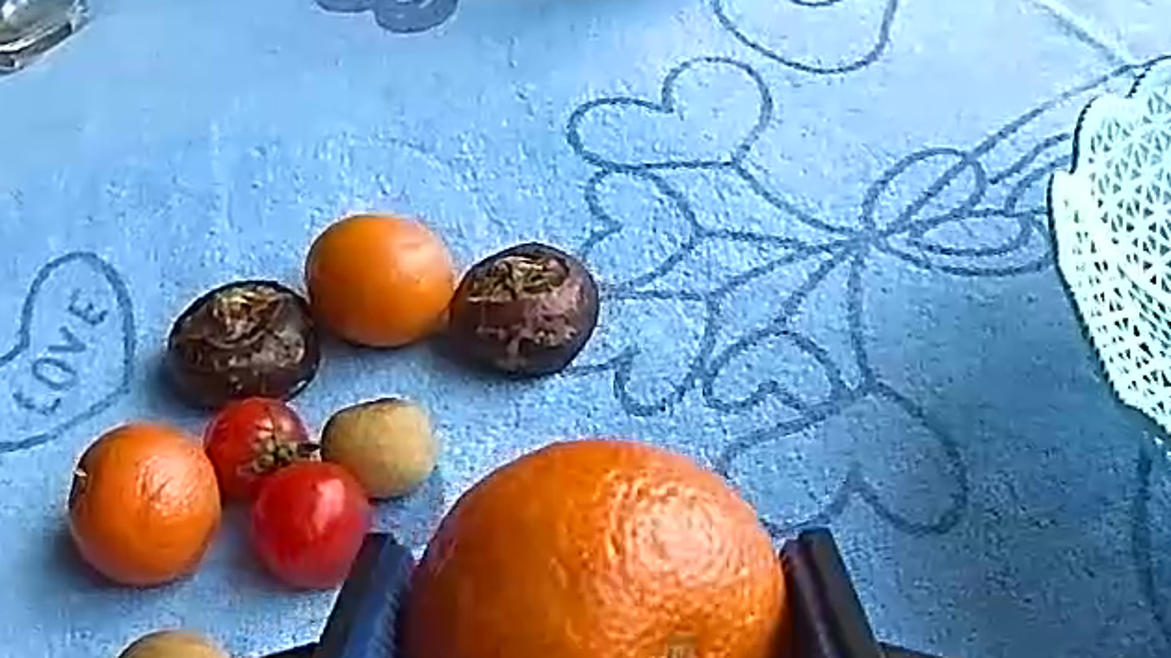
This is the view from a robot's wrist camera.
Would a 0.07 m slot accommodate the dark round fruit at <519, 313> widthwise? Yes
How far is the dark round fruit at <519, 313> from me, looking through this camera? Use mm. 297 mm
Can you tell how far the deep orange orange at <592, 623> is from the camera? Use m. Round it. 0.10 m
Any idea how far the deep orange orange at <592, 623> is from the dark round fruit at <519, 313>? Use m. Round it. 0.20 m
